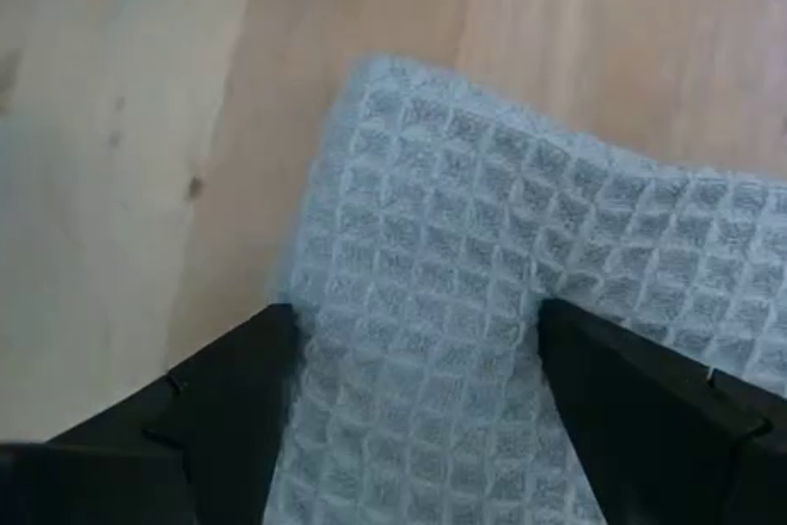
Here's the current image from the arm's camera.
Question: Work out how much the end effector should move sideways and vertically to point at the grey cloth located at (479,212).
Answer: 1.2 centimetres right, 2.1 centimetres up

